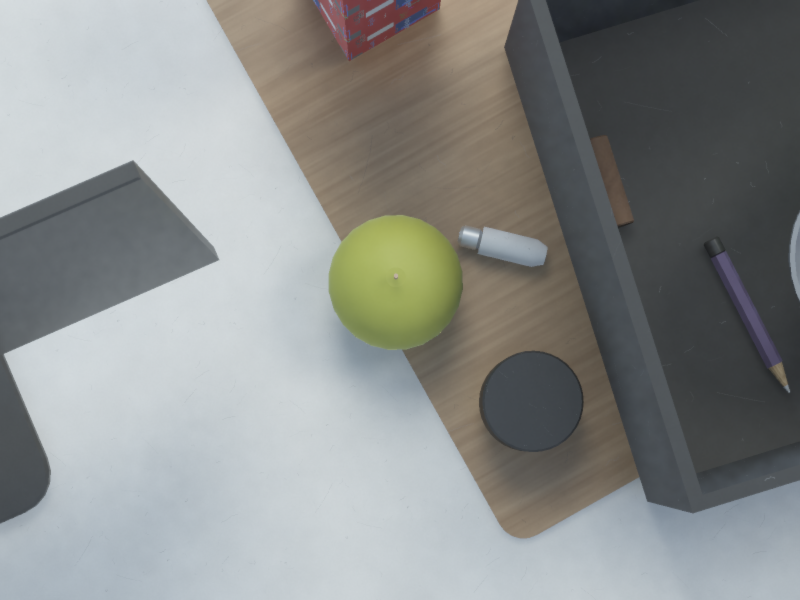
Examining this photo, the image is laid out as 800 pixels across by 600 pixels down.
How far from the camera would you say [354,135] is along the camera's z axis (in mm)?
1145

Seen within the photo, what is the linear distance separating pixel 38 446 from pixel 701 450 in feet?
1.352

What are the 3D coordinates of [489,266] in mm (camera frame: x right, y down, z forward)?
(56, -21, 1139)

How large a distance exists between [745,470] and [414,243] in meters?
0.232

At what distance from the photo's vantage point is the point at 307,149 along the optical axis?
1144 millimetres

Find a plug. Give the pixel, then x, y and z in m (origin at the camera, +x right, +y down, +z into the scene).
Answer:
(503, 245), at (0.064, -0.034, 1.123)

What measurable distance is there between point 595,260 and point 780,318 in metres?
0.166

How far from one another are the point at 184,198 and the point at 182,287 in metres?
0.056

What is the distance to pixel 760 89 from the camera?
45.11 inches

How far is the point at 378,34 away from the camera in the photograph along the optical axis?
1.120 metres

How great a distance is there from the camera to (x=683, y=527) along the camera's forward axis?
3.710 feet

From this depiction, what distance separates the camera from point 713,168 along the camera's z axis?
1142mm

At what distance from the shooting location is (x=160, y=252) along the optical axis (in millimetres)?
894

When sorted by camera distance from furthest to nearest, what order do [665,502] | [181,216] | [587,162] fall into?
[665,502] → [587,162] → [181,216]

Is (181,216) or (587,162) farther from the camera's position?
(587,162)

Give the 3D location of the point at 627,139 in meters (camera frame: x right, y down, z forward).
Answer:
(0.144, -0.101, 1.143)

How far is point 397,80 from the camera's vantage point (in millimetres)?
1148

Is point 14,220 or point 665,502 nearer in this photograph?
point 14,220
